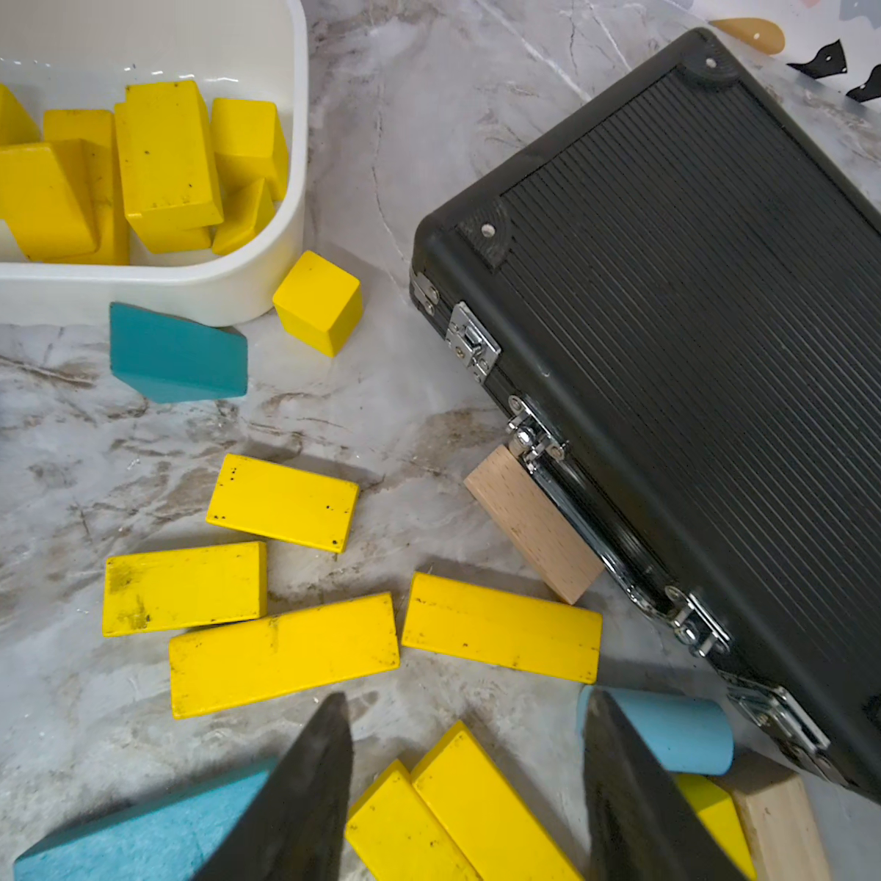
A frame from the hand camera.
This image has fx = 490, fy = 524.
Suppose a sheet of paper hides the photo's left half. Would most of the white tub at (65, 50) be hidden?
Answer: Yes.
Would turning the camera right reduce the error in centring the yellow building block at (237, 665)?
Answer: No.
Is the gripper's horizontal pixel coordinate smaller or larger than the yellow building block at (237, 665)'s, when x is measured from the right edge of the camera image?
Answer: Smaller.
